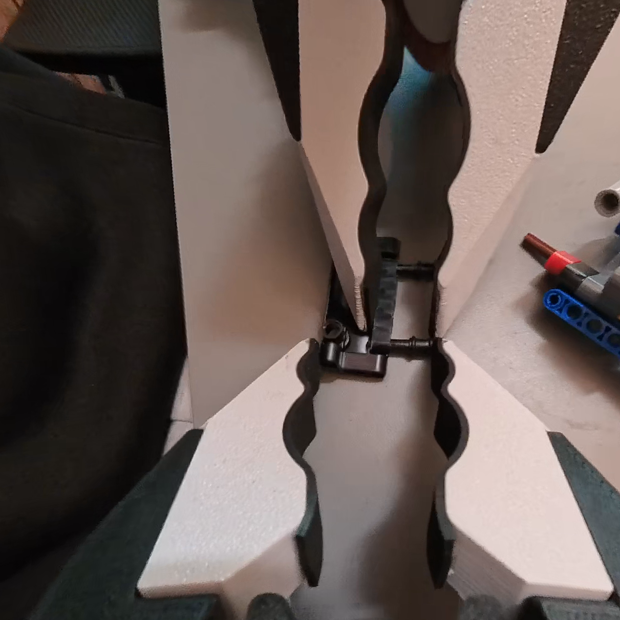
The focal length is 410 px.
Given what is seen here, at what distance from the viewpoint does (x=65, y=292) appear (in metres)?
0.193

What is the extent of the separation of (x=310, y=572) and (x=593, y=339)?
117 millimetres

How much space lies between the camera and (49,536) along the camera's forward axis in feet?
0.523

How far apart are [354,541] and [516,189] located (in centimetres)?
12.1

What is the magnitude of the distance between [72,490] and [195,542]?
0.414 feet

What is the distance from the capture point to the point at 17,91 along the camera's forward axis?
0.239 m

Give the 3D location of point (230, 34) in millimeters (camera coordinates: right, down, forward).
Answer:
(-36, -135, 246)

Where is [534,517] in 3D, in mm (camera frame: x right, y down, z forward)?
(39, 36, 62)

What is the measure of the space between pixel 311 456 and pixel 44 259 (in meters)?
0.137

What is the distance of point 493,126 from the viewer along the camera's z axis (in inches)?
4.49

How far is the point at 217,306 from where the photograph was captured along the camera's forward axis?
0.178 metres

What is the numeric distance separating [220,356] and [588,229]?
15.5 cm

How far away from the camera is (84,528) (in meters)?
0.167

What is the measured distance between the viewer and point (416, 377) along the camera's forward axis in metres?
0.147

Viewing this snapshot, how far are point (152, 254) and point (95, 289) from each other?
0.102ft

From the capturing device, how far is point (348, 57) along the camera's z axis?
0.412 feet

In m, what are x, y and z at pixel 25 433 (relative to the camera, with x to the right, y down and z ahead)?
(-0.102, 0.048, 0.164)

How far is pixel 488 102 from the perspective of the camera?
11.3 cm
